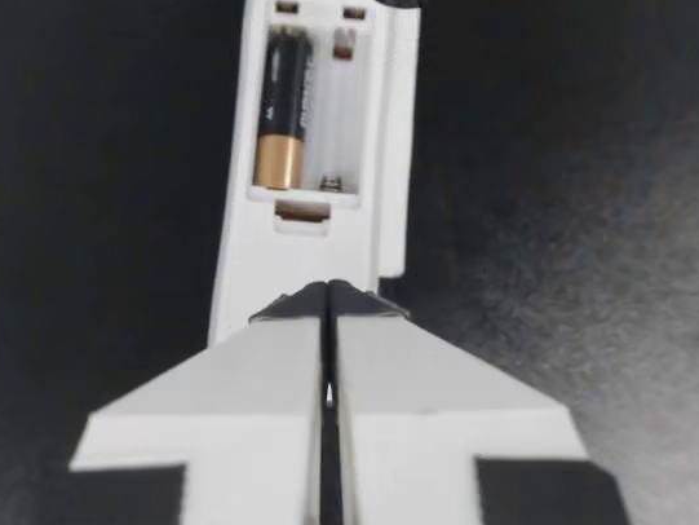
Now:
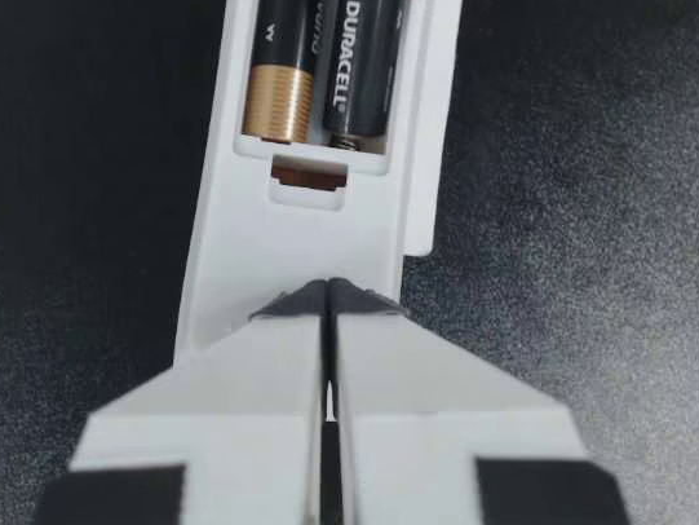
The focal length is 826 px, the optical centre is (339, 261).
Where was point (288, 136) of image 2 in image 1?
[286, 185]
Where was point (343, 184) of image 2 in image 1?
[328, 217]
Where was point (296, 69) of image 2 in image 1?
[290, 136]
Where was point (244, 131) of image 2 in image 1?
[254, 183]
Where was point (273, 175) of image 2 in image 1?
[276, 214]
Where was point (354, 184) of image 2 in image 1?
[336, 216]
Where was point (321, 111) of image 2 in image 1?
[310, 168]
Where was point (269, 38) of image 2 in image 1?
[269, 116]
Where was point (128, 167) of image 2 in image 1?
[161, 219]
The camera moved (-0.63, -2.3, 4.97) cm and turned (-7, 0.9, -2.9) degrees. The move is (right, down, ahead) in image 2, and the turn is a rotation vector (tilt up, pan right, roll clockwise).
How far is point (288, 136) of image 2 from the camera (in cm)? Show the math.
Match in image 1: (286, 185)
Lens distortion: small
Corrected for the turn = (286, 185) rotated by (7, -0.9, 2.9) degrees = (278, 78)
Disparity in y = 78 - 136 = -58 px
Pixels from centre = 78 - 261 = -183 px
Depth = (focal length · move down - pixels from centre · move ahead) / disparity = (826 · (-2.3) - (-183) · 4.97) / (-58) = (-1899.8 - (-909.51)) / (-58) = -990.29 / (-58) = 17.1 cm
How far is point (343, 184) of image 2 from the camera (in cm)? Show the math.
Match in image 1: (328, 217)
Lens distortion: small
Corrected for the turn = (328, 217) rotated by (7, -0.9, 2.9) degrees = (320, 114)
Disparity in y = 114 - 184 = -70 px
Pixels from centre = 114 - 261 = -147 px
Depth = (focal length · move down - pixels from centre · move ahead) / disparity = (826 · (-2.3) - (-147) · 4.97) / (-70) = (-1899.8 - (-730.59)) / (-70) = -1169.21 / (-70) = 16.7 cm
